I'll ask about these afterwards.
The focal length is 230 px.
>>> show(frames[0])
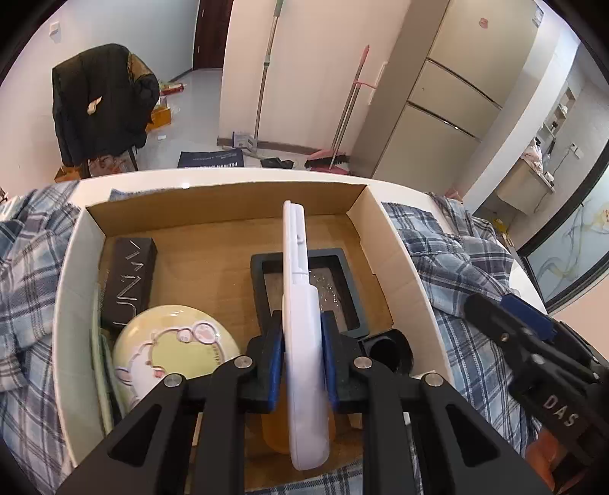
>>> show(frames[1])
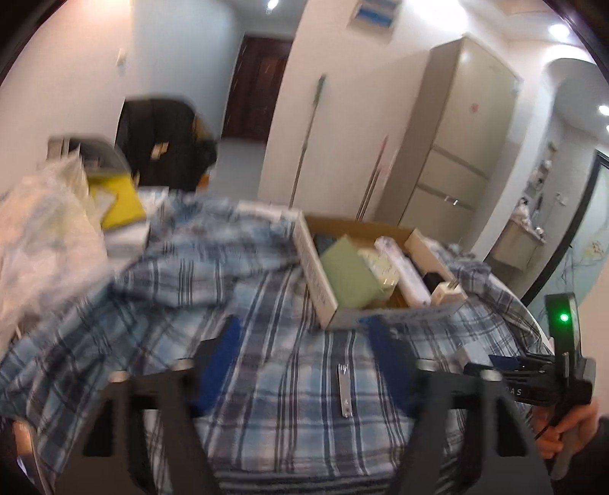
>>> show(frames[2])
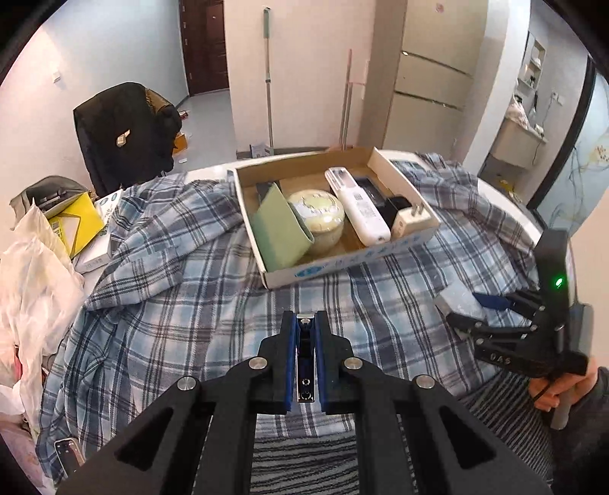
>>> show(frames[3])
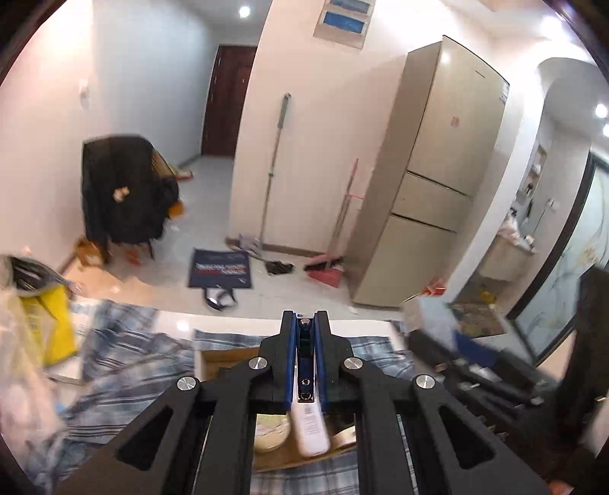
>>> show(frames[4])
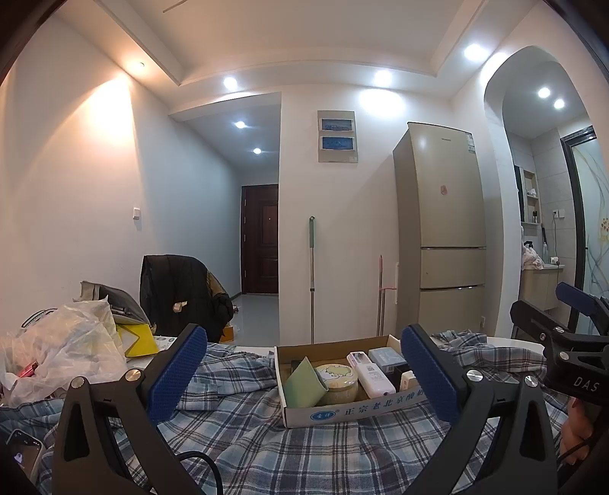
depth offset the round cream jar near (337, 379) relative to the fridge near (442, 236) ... -94.5cm
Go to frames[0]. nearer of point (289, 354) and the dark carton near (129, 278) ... Point (289, 354)
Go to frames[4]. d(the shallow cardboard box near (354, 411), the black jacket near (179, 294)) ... 139.9cm
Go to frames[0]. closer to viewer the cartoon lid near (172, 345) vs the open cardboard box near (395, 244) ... The cartoon lid
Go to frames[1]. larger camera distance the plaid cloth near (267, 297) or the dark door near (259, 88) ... The dark door
